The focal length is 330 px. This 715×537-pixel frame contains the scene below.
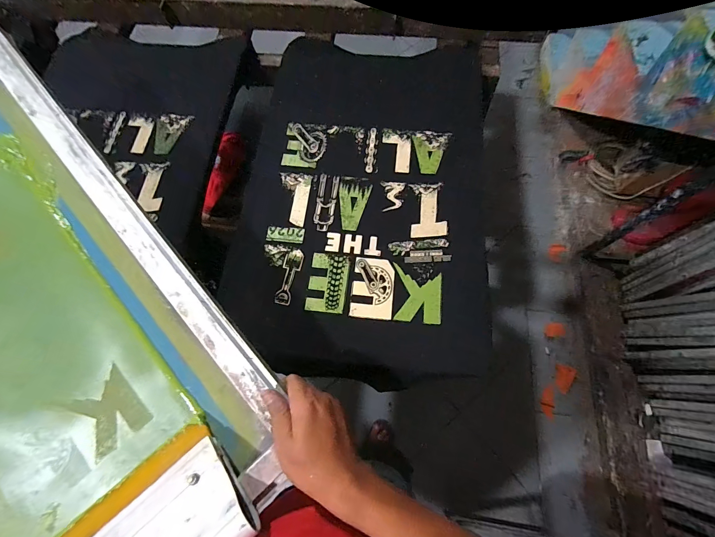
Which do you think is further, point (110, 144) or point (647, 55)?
point (647, 55)

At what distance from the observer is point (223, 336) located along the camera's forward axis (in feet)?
1.17

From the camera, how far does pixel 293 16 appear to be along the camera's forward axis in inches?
27.11

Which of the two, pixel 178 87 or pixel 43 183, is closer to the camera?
pixel 43 183

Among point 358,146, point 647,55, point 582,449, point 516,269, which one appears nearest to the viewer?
point 358,146

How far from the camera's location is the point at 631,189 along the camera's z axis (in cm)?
131.7

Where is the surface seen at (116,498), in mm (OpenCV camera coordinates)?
(-235, 224, 318)

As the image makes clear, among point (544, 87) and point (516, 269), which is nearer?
point (516, 269)

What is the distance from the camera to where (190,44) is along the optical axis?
0.71 meters

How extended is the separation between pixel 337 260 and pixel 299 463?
0.29 m

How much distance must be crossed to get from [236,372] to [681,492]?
145.6 centimetres

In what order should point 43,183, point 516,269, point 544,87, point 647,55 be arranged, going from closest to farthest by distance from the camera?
point 43,183 < point 647,55 < point 516,269 < point 544,87

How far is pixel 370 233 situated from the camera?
530mm

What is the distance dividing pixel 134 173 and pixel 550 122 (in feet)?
6.16

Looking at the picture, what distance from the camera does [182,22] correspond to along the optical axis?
68.6cm

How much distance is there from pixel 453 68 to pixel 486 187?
100.1 cm

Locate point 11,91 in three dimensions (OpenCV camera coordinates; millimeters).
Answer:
(-437, -224, 411)

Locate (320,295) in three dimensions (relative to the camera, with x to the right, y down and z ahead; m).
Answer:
(-0.057, 0.041, 0.497)

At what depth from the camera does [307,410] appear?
318 mm

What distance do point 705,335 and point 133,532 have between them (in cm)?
137.5

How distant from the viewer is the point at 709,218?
1025 millimetres

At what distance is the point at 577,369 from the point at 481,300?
17.57 inches

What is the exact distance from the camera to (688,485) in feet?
3.29
